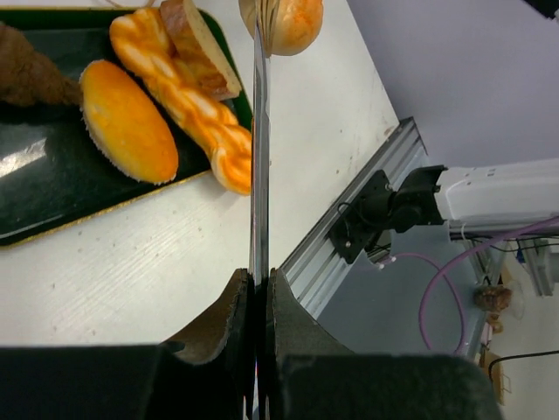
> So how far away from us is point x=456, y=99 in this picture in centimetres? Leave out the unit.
69.0
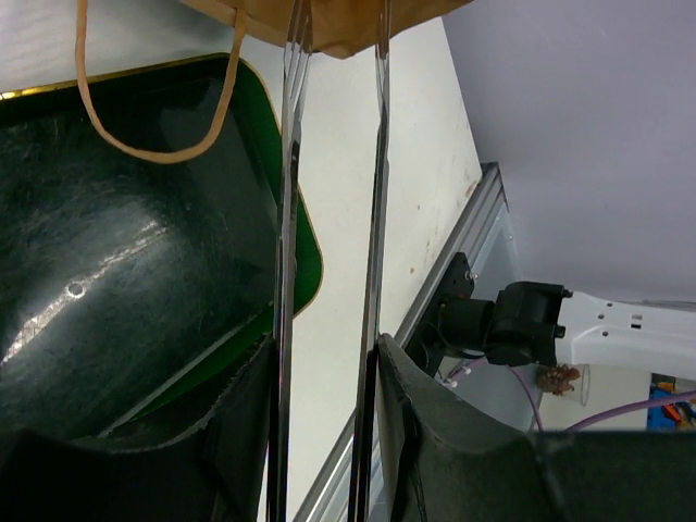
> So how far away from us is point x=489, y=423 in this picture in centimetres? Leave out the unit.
7.7
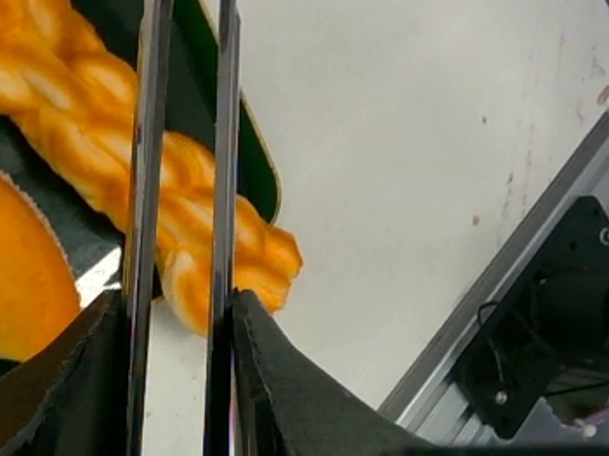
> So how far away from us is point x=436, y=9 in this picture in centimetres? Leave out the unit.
49.1
